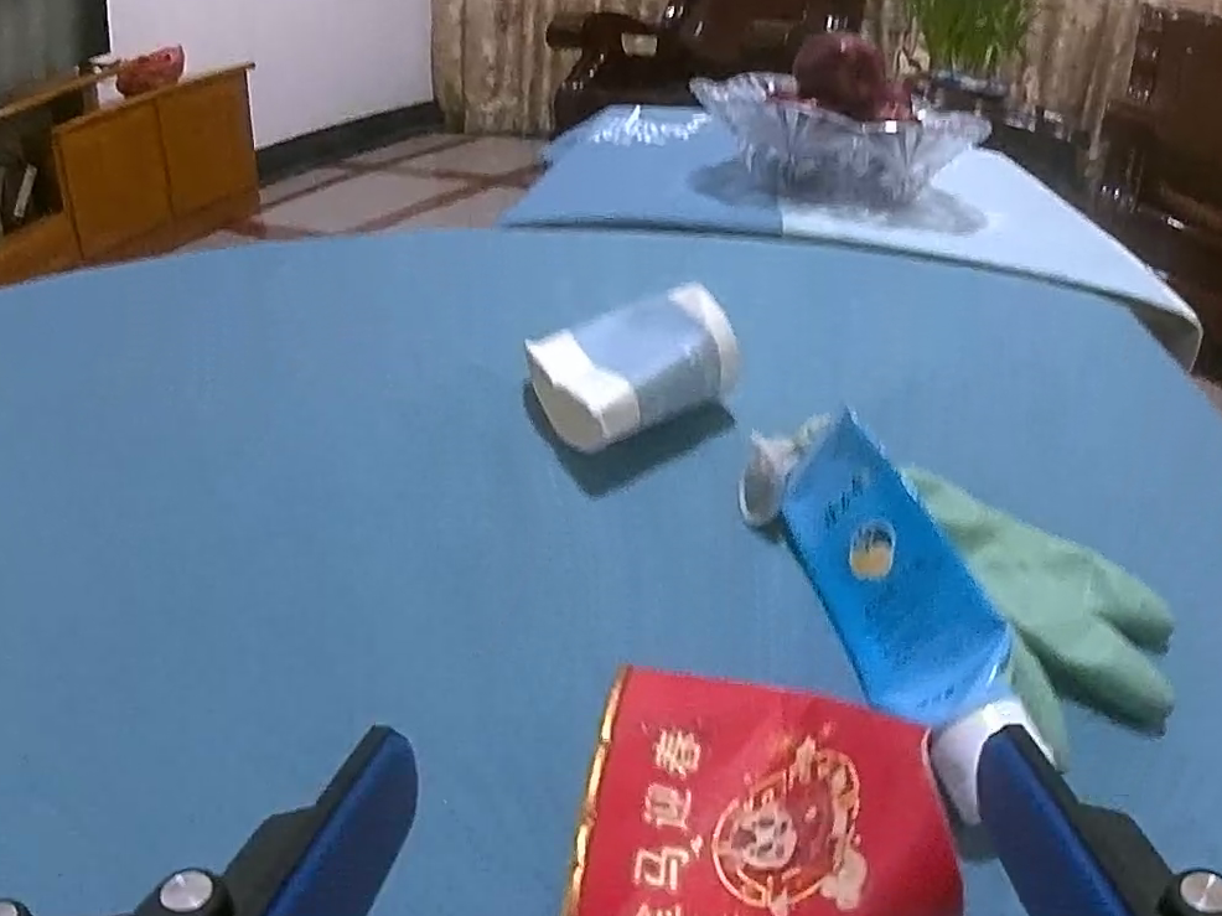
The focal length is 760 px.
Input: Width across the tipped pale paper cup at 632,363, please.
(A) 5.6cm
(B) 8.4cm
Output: B
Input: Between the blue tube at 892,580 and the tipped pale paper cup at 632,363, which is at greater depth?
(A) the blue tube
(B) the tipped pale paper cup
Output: B
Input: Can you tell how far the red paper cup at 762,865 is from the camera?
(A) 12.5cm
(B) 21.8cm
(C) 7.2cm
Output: A
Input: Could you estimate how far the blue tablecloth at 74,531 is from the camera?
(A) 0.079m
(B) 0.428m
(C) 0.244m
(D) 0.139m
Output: C
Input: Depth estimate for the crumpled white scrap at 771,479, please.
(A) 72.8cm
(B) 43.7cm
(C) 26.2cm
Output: C
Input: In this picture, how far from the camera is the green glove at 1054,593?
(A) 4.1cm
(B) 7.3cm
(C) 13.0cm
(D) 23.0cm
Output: D
